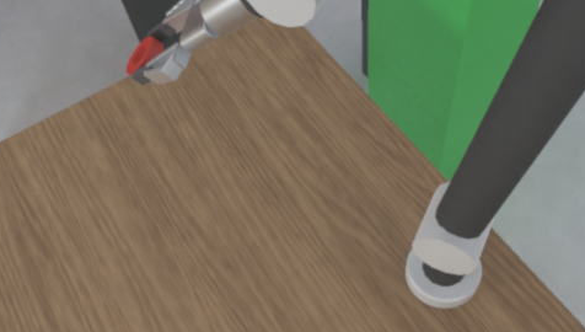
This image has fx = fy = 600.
Query: Please tell me the depth of point [574, 129] as seen from the camera. A rough figure will do.
Result: 218 cm
Query: Depth reading at point [413, 255]? A rough figure will do.
Result: 103 cm
Query: How far into the scene is point [440, 165], counting from the camera? A rough figure will do.
Result: 199 cm
Query: Does point [455, 164] or point [108, 208] sit farther from the camera?
Result: point [455, 164]
Query: For this image, determine the depth of point [505, 218]. A rough figure will do.
Result: 201 cm
Query: What depth would a depth sensor at the camera report for point [482, 102]? A rough figure will do.
Result: 182 cm
Query: Taking depth into account, what's the distance between point [413, 255] and point [440, 165]? A rough figure will do.
Result: 101 cm
